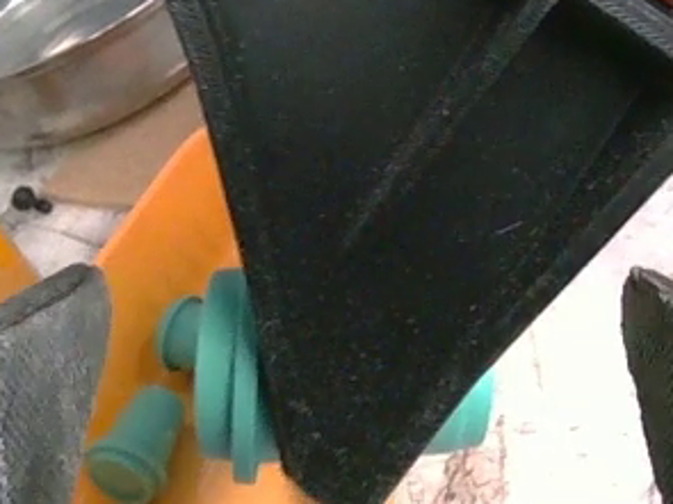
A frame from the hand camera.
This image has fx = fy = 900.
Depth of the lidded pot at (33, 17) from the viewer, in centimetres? approx. 64.6 centimeters
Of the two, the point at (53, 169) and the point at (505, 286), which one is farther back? the point at (53, 169)
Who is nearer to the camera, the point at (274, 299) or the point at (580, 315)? the point at (274, 299)
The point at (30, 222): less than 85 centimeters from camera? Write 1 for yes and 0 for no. 1
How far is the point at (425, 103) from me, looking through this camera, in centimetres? approx. 11.3 centimeters
